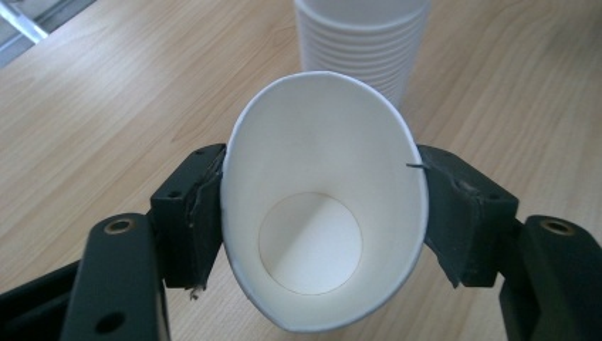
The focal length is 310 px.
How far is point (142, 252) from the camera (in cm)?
6.4
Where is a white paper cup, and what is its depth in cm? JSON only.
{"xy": [324, 201], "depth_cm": 16.0}
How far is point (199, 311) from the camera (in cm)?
18.9
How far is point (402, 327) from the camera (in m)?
0.176
